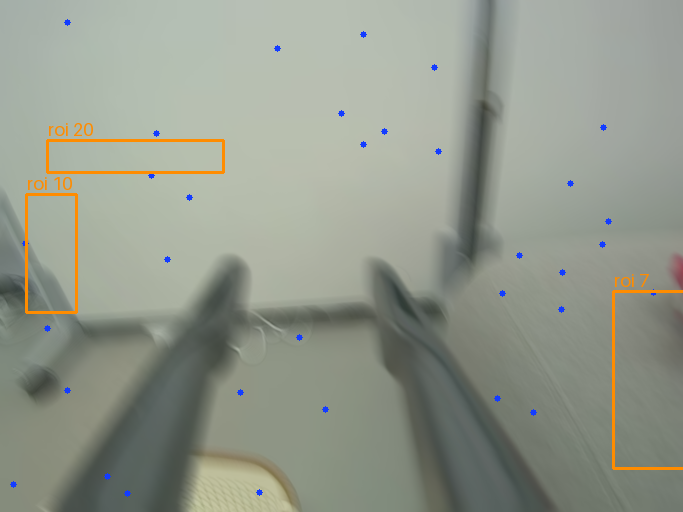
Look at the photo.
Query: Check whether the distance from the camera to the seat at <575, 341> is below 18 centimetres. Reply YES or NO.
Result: NO
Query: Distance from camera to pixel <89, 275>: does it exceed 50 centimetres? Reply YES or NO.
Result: YES
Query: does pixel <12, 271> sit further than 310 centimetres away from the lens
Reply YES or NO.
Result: NO
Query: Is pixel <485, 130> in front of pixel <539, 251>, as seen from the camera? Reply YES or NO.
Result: NO
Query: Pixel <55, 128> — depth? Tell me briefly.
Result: Roughly 62.2 centimetres from the viewpoint.
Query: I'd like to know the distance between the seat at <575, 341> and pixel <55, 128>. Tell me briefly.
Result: That's roughly 88.5 centimetres.
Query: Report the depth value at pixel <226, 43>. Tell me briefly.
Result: Depth: 57.2 centimetres.
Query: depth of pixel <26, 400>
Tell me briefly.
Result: Pixel <26, 400> sits about 71.8 centimetres away.
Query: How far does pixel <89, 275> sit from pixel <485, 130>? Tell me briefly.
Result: I'd say 92.6 centimetres.
